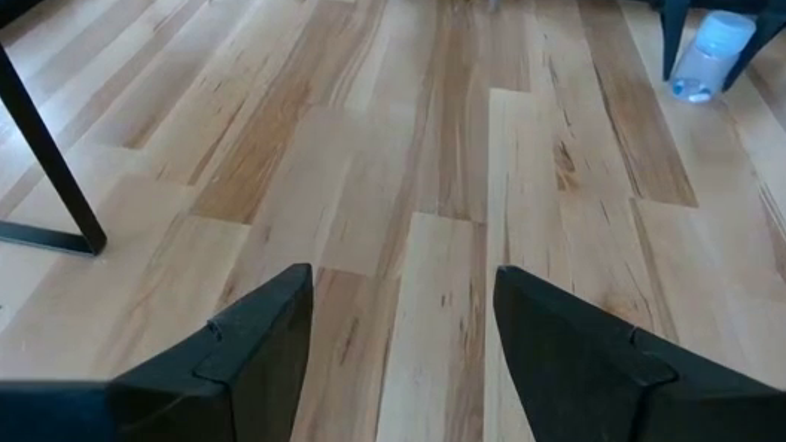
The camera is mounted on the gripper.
If the robot turned its wrist camera as little as possible so that the bottle at (712,54) ended up dead centre, would it turn right or left?
Answer:
right
Left or right: which direction should I push the bottle at (712,54) to widen its gap from the photo's centre line?
Answer:
right
If the white cap at (728,29) were pushed directly away from the centre of the photo, which way would it move in the image, left or right?
Answer:
right
